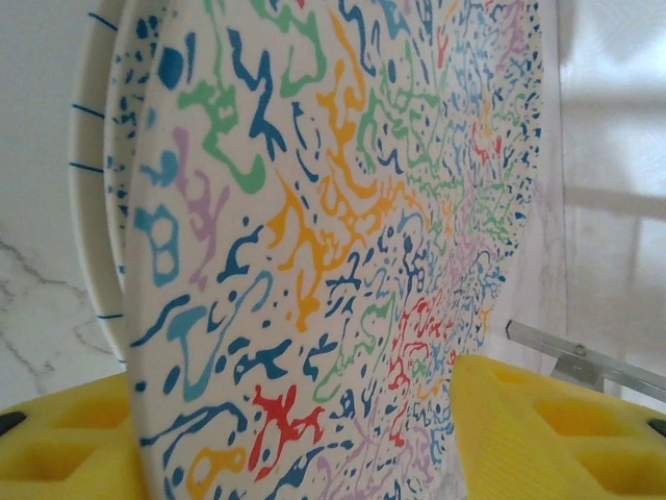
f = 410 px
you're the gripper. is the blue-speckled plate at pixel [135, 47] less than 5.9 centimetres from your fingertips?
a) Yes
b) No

b)

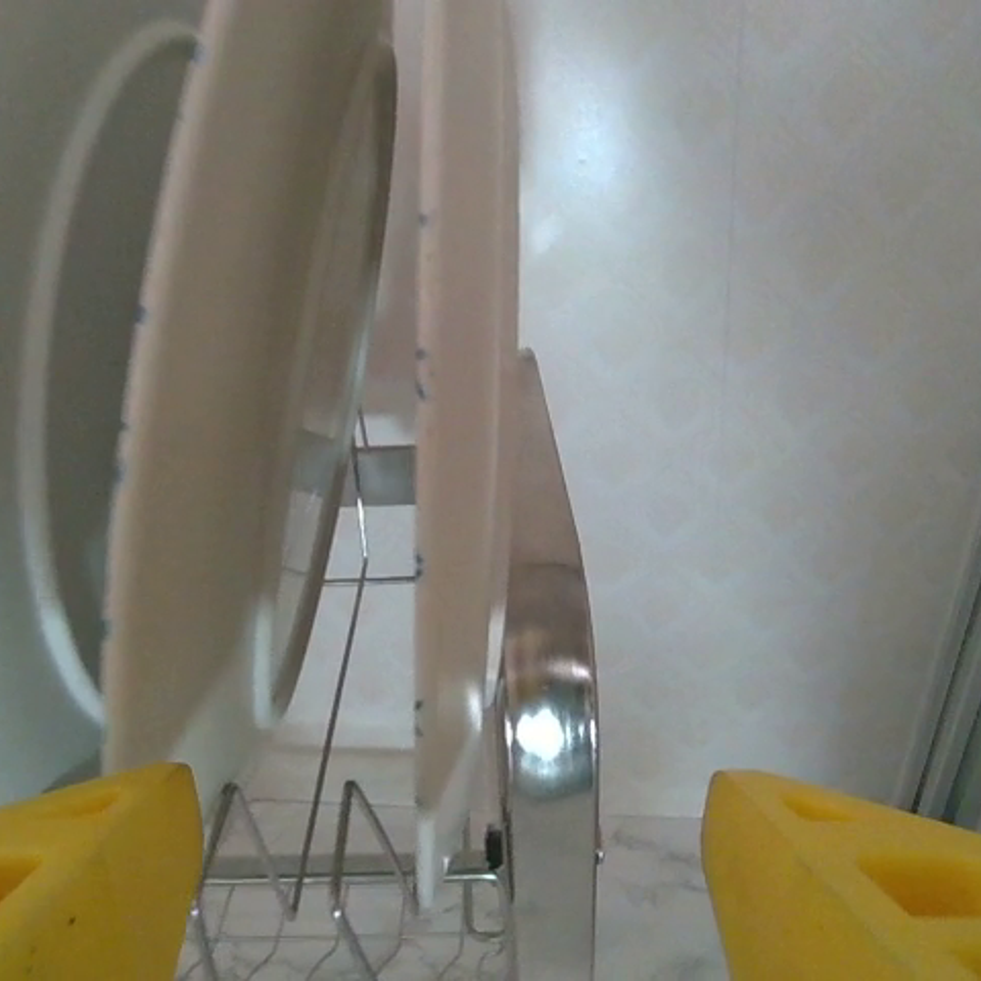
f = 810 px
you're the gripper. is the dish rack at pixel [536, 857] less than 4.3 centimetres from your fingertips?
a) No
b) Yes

a)

